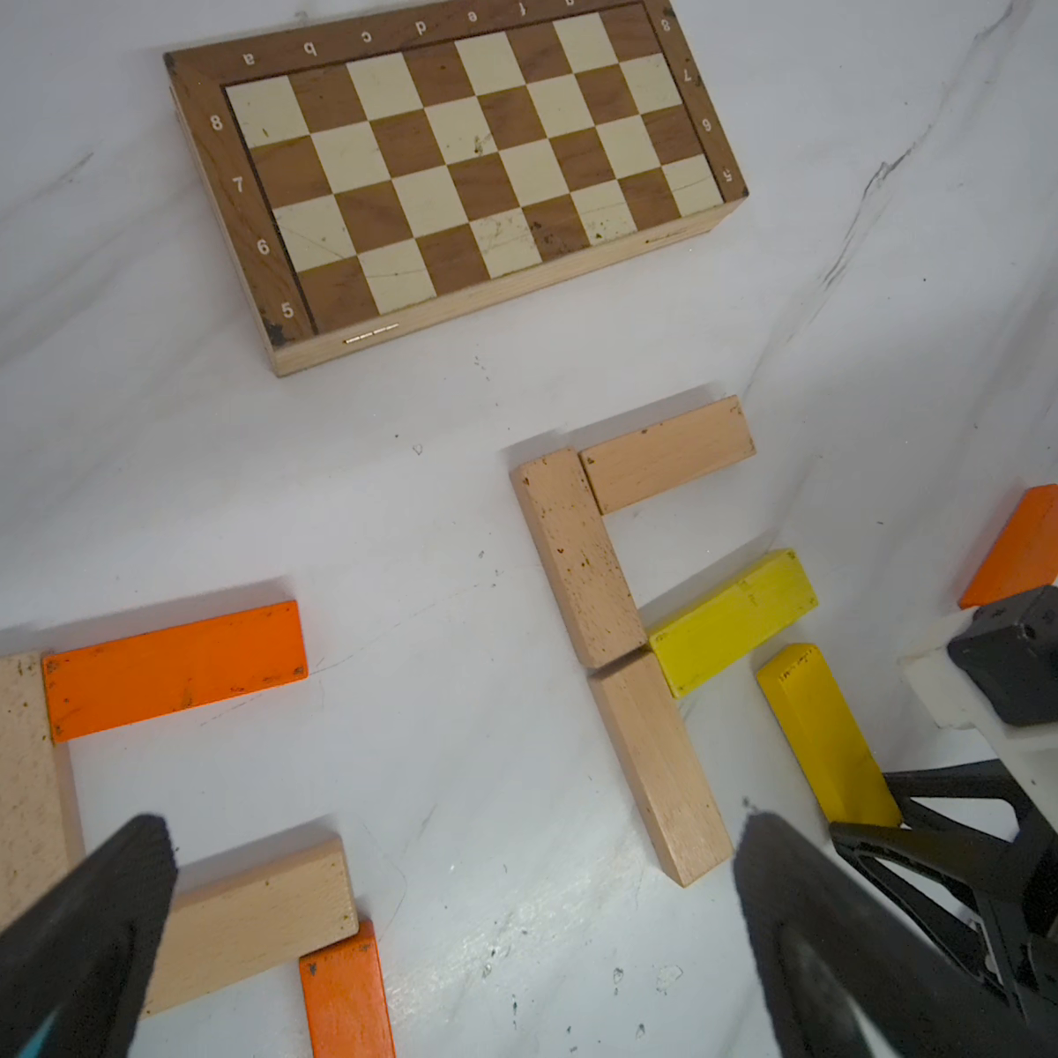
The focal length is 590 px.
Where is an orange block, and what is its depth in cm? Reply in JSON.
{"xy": [186, 666], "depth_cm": 22.1}
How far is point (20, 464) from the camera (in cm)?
23.0
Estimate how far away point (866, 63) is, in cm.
36.1
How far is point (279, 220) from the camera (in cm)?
23.5
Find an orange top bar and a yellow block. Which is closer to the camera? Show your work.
Orange top bar: at (345, 967), depth: about 21.9 cm
Yellow block: at (797, 681), depth: about 27.6 cm
Depths: 21.9 < 27.6
Closer to the camera: orange top bar
